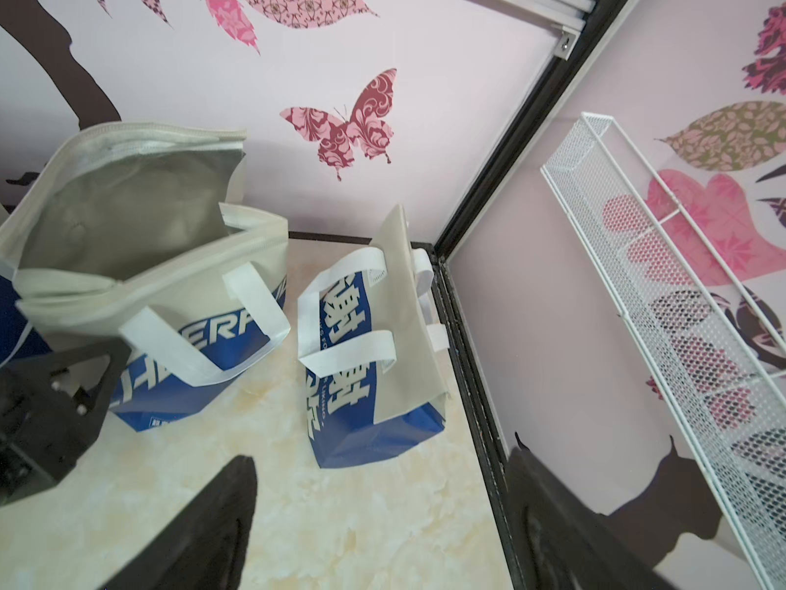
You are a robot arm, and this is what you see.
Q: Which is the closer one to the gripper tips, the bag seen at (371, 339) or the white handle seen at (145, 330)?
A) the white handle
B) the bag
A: B
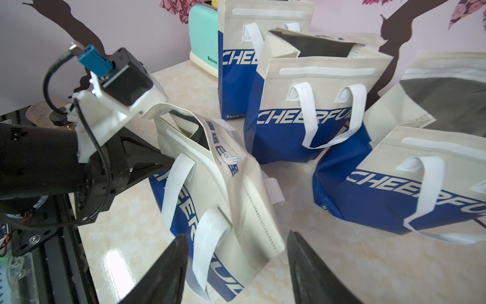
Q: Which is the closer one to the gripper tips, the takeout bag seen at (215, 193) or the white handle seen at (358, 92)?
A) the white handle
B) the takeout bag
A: B
